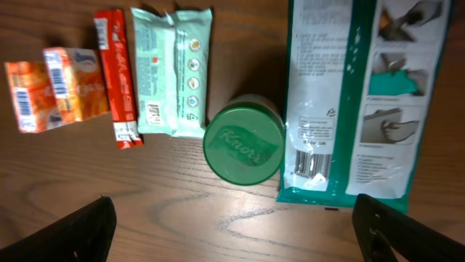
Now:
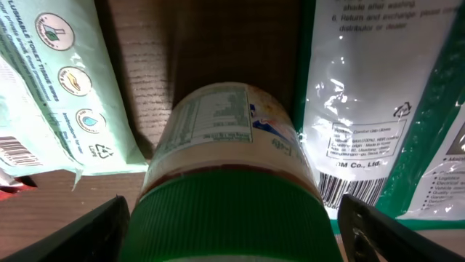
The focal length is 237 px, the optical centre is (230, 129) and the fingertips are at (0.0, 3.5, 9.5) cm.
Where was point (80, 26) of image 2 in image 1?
[202, 63]
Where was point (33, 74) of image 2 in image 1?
[178, 79]
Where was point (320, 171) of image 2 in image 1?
[296, 149]
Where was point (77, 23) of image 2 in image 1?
[202, 62]
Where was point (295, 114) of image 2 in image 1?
[283, 113]
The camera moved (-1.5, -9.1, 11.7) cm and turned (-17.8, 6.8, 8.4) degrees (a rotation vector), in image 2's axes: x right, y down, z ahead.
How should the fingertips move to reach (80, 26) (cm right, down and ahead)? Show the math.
Same point in image 1: (202, 63)
Lens distortion: small
Without the rotation = (202, 63) rotated by (17.8, -6.8, -8.4) degrees = (149, -22)
Disparity in x = 149 - 80 = 69 px
Pixels from centre = 149 - 230 = -81 px
Depth = (focal length * move right - pixels from centre * move ahead) / disparity = (237 * (-1.5) - (-81) * 11.7) / 69 = (-355.5 - (-947.7)) / 69 = 592.2 / 69 = 8.6 cm
Right of the camera = (x - centre x) * depth / focal length = (80 - 230) * 8.6 / 237 = -5.4 cm
Down from the camera = (y - centre y) * depth / focal length = (26 - 129) * 8.6 / 237 = -3.7 cm
Offset = (right, down, depth) - fingertips = (-5.4, -3.7, 8.6) - (0.0, 3.5, 9.5) = (-5.4, -7.2, -0.9) cm
Would closing now pinch that exact spot? no
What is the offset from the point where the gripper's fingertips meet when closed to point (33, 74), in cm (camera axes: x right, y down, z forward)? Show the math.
Same point in image 1: (178, 79)
Lens distortion: small
Without the rotation = (178, 79) rotated by (17.8, -6.8, -8.4) degrees = (125, 2)
Disparity in x = 125 - 33 = 92 px
Pixels from centre = 125 - 230 = -105 px
Depth = (focal length * move right - pixels from centre * move ahead) / disparity = (237 * (-1.5) - (-105) * 11.7) / 92 = (-355.5 - (-1228.5)) / 92 = 873 / 92 = 9.5 cm
Right of the camera = (x - centre x) * depth / focal length = (33 - 230) * 9.5 / 237 = -7.9 cm
Down from the camera = (y - centre y) * depth / focal length = (74 - 129) * 9.5 / 237 = -2.2 cm
Offset = (right, down, depth) - fingertips = (-7.9, -2.2, 9.5) - (0.0, 3.5, 9.5) = (-7.9, -5.7, 0.0) cm
Would closing now pinch that exact spot? no
